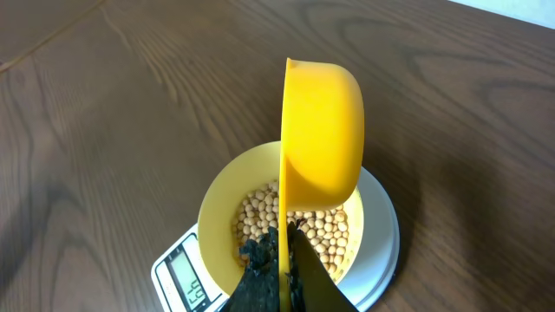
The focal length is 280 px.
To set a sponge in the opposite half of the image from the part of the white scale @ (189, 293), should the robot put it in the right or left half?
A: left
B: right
B
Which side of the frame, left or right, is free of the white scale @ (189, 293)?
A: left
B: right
B
